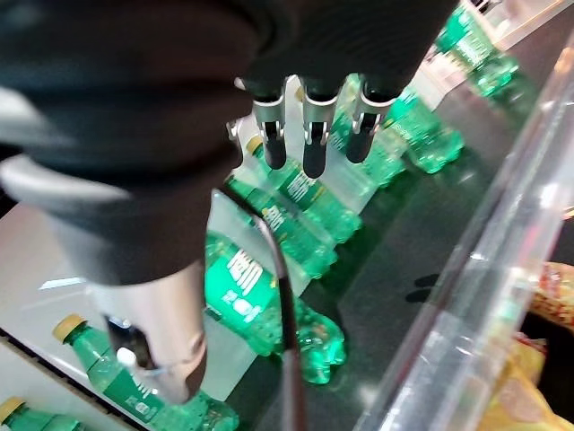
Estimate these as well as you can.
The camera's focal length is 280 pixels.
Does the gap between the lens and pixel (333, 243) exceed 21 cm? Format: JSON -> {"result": true}
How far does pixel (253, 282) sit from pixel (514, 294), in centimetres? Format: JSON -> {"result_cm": 19.8}
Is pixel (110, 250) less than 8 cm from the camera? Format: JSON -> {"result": true}
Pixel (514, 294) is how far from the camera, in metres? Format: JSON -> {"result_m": 0.200}
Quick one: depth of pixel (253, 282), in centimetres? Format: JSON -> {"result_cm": 26.1}
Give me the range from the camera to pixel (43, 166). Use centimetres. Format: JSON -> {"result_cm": 5.4}
